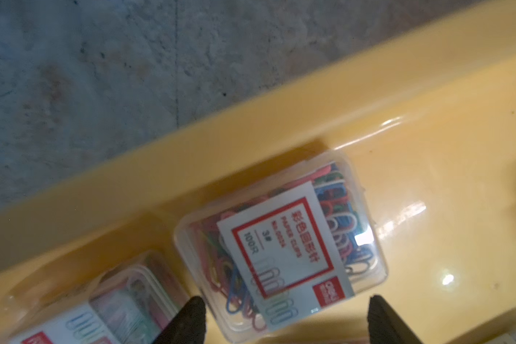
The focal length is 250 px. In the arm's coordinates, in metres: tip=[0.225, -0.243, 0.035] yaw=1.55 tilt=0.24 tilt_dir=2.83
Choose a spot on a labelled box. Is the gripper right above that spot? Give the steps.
Labelled box: pixel (281, 246)
Going straight down, the gripper lands at: (286, 304)
Gap right in the image: about -0.001 m
Gap up in the image: about 0.024 m
Image right, in the arm's axes = (cos(yaw), sin(yaw)) = (cos(1.55), sin(1.55)) = (0.021, 1.000)
Image up, in the arm's axes = (-sin(yaw), cos(yaw)) = (-1.000, 0.021)
Move = gap right * image right + gap up * image up = -0.001 * (0.021, 1.000) + 0.024 * (-1.000, 0.021) = (-0.024, 0.000) m
Target = tip + move = (0.225, -0.243) + (-0.024, 0.000) = (0.201, -0.243) m
Length of the move = sqrt((-0.024)^2 + 0.000^2) = 0.024 m
Lined up (within 0.02 m)? 0.024 >= 0.02, so no
